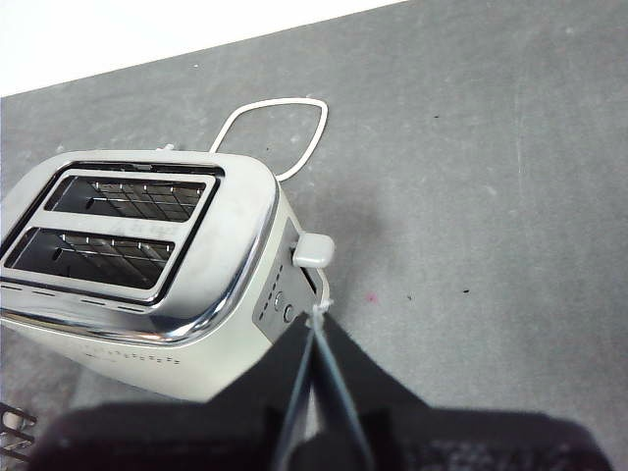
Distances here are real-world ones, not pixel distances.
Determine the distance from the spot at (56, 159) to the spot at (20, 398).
Roughly 27.3 centimeters in a straight line.
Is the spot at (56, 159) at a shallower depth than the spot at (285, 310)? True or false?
False.
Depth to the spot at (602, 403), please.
About 33.7 centimeters.
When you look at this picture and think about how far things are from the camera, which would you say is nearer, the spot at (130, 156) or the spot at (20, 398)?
Going with the spot at (130, 156).
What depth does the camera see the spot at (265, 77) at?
Roughly 68.8 centimeters from the viewpoint.
